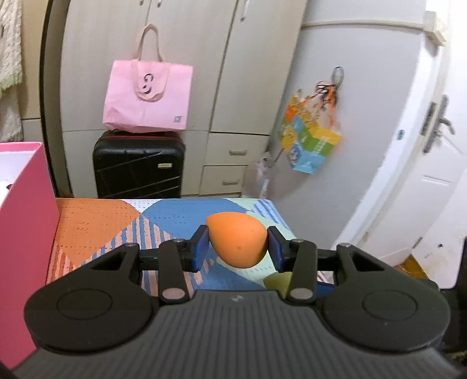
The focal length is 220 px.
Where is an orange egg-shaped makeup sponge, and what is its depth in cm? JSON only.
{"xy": [237, 236], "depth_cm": 14.0}
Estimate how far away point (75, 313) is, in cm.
4.0
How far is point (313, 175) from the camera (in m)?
0.846
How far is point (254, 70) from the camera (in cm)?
91.0
